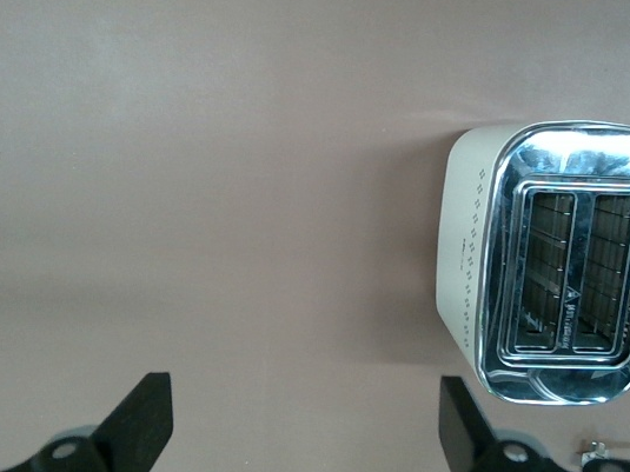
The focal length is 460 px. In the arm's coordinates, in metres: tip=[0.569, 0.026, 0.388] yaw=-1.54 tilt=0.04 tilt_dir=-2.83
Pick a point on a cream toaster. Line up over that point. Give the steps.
Cream toaster: at (572, 259)
Going straight down, the gripper lands at: (324, 220)
Error right in the image: about 0.208 m
Error up in the image: about -0.008 m
Image right, in the arm's axes = (cos(yaw), sin(yaw)) = (cos(-1.54), sin(-1.54)) = (0.031, -1.000)
Image up, in the arm's axes = (-sin(yaw), cos(yaw)) = (1.000, 0.031)
Move = error right * image right + error up * image up = 0.208 * (0.031, -1.000) + (-0.008) * (1.000, 0.031) = (-0.002, -0.208) m
New position = tip + move = (0.569, 0.026) + (-0.002, -0.208) = (0.567, -0.182) m
Distance to move = sqrt((-0.002)^2 + (-0.208)^2) = 0.208 m
Lined up already (within 0.02 m)? 0.208 >= 0.02, so no
